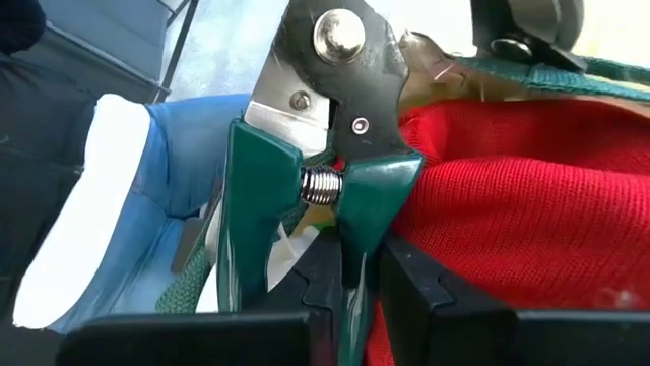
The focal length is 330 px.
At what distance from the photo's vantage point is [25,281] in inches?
17.63

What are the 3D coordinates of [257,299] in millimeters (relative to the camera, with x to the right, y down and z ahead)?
(-23, 36, 103)

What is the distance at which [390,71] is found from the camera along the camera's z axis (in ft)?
0.290

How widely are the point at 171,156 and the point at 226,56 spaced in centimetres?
126.8

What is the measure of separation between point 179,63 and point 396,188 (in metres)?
2.147

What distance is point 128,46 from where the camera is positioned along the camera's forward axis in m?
1.761

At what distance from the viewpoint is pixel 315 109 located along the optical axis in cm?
9.0

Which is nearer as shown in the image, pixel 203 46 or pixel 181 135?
pixel 181 135

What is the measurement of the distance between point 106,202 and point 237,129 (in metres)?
0.543

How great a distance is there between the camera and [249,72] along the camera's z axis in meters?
1.606

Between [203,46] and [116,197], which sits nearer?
[116,197]

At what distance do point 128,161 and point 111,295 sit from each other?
22.9 centimetres

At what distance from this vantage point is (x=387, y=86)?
89mm

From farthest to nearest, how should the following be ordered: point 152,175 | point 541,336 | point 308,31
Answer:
point 152,175 > point 308,31 > point 541,336

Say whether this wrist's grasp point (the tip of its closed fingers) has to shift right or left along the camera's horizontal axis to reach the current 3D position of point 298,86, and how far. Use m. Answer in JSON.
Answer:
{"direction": "left", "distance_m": 0.020}

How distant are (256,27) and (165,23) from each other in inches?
30.01

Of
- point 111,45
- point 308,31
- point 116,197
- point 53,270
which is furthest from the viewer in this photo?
point 111,45

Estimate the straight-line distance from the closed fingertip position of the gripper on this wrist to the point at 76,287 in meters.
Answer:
0.570

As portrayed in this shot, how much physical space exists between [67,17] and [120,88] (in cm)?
35.6

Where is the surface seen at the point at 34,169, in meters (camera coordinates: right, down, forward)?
(-0.432, -0.021, 0.471)

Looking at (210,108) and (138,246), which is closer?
(138,246)

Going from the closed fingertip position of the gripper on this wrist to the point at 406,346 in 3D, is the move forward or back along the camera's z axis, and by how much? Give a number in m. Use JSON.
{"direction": "back", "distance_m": 0.038}

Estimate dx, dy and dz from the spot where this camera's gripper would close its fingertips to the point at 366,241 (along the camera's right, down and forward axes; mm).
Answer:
(-1, -2, -15)

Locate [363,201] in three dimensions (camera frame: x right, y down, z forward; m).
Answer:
(0.009, 0.005, 0.092)

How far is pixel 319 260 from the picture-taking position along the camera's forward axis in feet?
0.260

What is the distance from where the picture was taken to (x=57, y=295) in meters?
0.474

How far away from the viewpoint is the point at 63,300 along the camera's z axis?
48.0 centimetres
